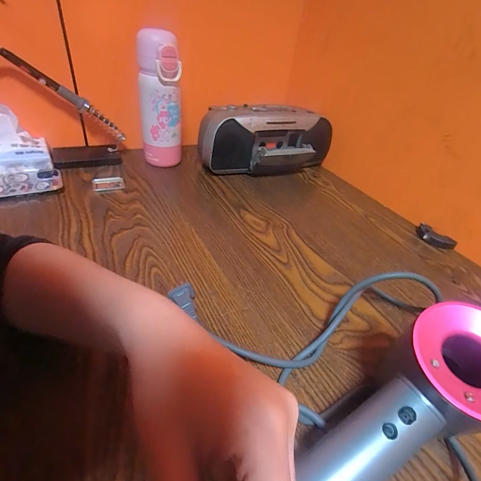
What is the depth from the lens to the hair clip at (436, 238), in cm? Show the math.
Edges: (415, 227), (453, 249)
Actual size across the view ≈ 7.1 cm
Size in pixels = √((453 − 415)² + (249 − 227)²) = 44 px
Focal length ≈ 290 px
Distance from the camera = focal length × actual size / size in pixels = 290 × 7.1 / 44 = 46.8 cm
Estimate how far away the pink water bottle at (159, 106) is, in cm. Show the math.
Edges: (157, 28), (164, 167)
Actual size across the view ≈ 26.0 cm
Size in pixels = √((164 − 157)² + (167 − 28)²) = 139 px
Distance from the camera = focal length × actual size / size in pixels = 290 × 26.0 / 139 = 54.2 cm
